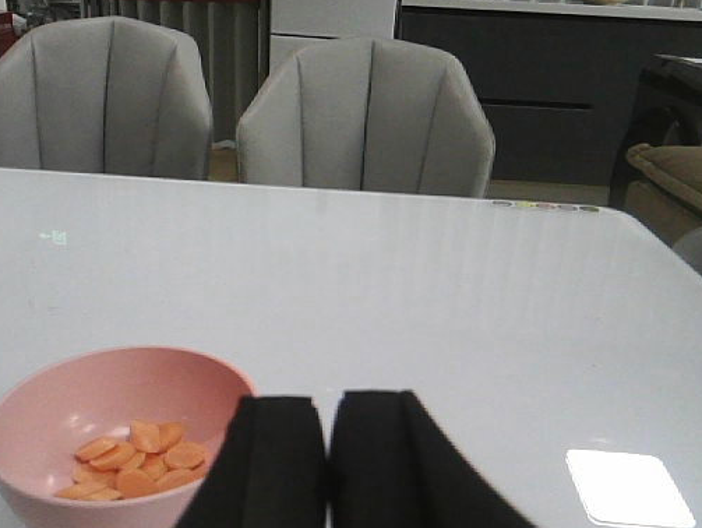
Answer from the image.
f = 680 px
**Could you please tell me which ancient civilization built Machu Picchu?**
The Inca

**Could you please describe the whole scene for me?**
A white table fills most of the view, with a pink bowl holding orange slices at the lower left and a bright white square at the lower right. Two dark gripper fingers reach in from the bottom edge. Behind the table are two padded grey chairs, with dark cabinets in the background.

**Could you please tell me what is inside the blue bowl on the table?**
The bowl is actually pink, and it holds orange slices that look like carrot.

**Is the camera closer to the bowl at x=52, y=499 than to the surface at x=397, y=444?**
nope

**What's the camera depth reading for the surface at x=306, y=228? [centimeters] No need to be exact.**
76 centimeters

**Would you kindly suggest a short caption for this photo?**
Gripper beside a bowl of orange slices

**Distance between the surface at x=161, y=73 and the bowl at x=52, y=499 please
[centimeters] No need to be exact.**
109 centimeters

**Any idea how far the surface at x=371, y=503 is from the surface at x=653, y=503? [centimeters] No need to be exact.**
36 centimeters

